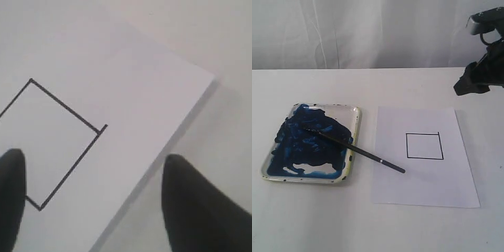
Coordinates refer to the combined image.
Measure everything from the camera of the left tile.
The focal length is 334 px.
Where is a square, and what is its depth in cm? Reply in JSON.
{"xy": [39, 140], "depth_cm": 29.7}
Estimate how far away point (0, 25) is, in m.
0.339
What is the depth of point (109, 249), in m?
0.267
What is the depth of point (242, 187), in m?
0.276
